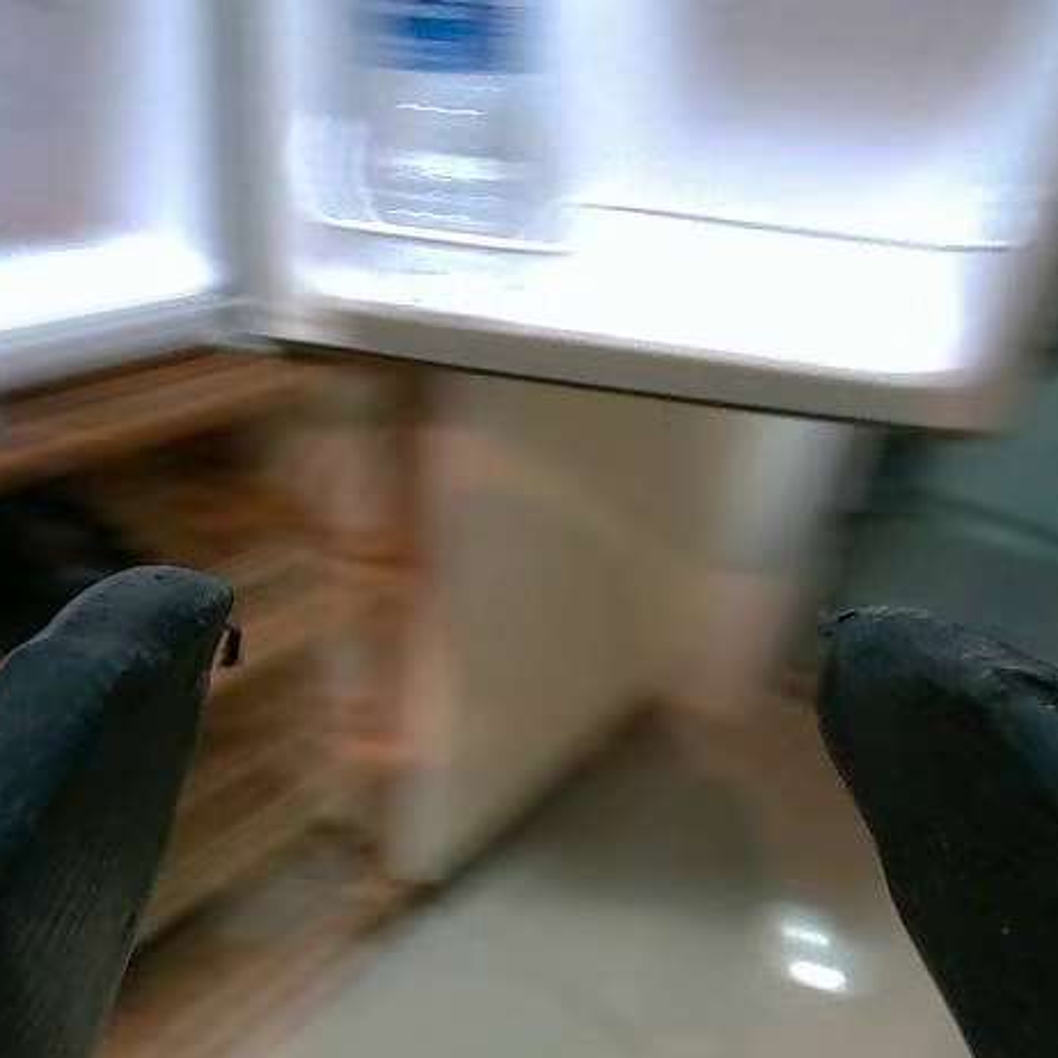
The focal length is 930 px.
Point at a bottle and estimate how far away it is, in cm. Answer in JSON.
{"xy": [454, 104], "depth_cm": 40.2}
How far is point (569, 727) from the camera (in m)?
0.951
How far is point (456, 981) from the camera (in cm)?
87.4
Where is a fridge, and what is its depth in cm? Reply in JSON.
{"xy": [814, 250], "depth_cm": 44.5}
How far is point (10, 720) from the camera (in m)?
0.064
